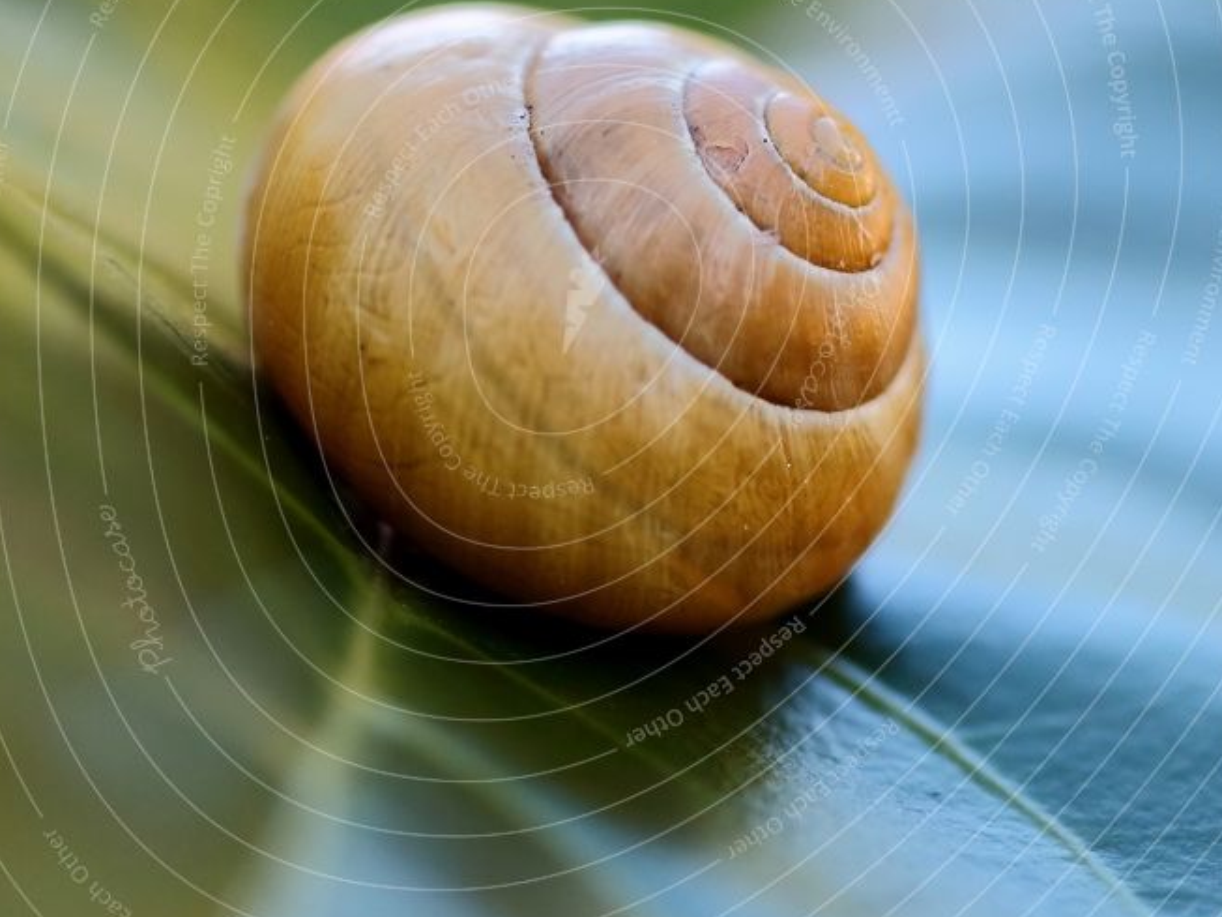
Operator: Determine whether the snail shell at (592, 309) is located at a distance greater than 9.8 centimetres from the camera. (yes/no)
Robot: no
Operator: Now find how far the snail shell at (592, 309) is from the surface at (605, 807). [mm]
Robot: 15 millimetres
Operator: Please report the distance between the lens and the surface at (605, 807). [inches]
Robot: 2.7 inches
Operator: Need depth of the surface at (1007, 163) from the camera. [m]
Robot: 0.089 metres
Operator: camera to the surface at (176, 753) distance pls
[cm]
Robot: 6.9 centimetres
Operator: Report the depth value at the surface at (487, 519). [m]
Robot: 0.067 metres
